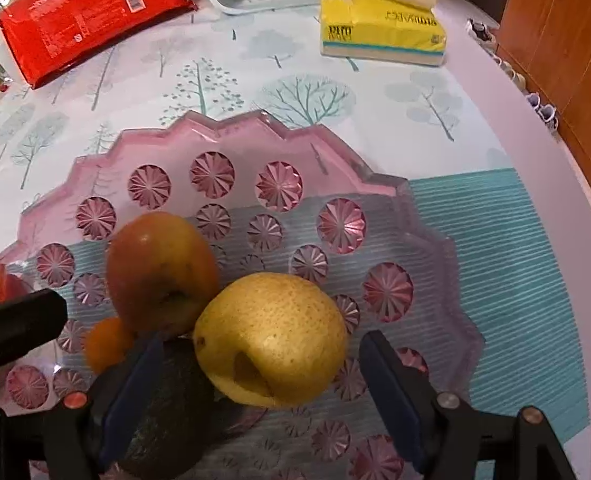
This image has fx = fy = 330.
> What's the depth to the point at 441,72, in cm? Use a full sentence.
The point at 441,72 lies at roughly 30.1 cm from the camera.
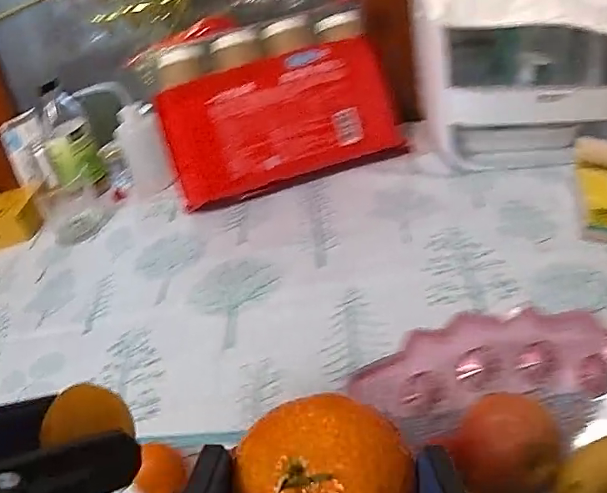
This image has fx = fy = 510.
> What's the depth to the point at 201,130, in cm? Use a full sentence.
The point at 201,130 lies at roughly 59.3 cm from the camera.
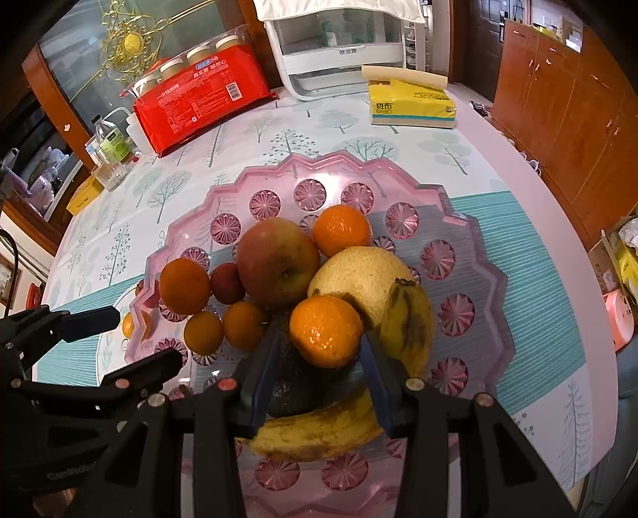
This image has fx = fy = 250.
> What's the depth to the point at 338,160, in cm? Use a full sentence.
The point at 338,160 lies at roughly 19.4 cm from the camera.
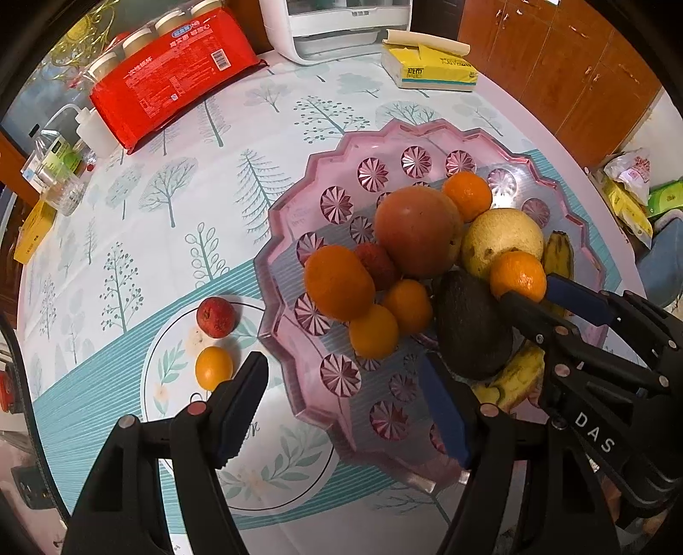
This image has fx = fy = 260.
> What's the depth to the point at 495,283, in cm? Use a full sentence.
The point at 495,283 lies at roughly 14.8 cm from the camera.
